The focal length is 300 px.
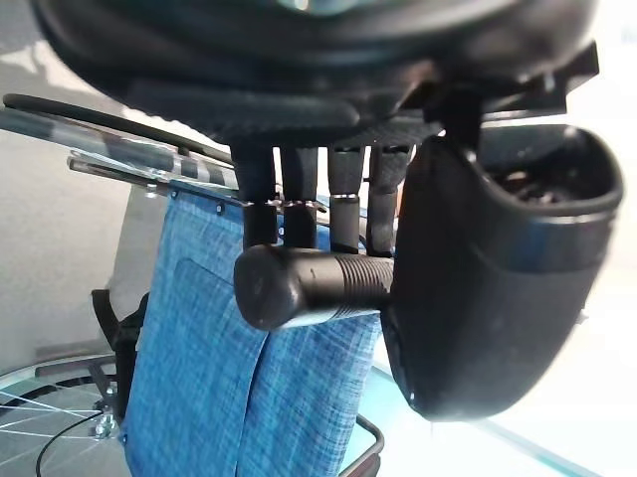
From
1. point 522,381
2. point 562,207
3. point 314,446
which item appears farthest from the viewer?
point 314,446

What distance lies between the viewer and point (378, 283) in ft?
0.36

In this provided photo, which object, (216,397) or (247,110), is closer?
(247,110)

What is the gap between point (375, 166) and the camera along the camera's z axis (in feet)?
0.42

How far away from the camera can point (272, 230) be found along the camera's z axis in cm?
14.1

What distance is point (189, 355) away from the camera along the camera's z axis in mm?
344

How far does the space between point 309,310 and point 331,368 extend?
0.17 m

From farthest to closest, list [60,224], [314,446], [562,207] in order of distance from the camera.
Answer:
[60,224] > [314,446] > [562,207]

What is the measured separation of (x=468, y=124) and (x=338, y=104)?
27 mm

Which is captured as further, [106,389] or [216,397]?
[106,389]

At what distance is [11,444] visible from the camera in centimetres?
61.9

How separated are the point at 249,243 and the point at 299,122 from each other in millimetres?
85

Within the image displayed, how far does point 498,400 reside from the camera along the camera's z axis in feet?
0.27

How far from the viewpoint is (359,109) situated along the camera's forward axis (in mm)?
63

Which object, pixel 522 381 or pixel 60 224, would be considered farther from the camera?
pixel 60 224

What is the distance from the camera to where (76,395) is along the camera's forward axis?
28.06 inches

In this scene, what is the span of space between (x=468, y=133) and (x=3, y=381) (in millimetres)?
922

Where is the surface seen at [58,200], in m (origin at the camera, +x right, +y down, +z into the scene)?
(-0.562, -0.103, 0.615)

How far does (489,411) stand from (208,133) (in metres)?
0.11

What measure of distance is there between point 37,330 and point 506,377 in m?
0.88

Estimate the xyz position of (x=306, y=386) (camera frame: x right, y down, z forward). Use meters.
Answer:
(-0.023, 0.119, 0.264)

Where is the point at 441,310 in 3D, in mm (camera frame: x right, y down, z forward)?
(26, 15, 74)

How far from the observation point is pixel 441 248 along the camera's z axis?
6.9cm
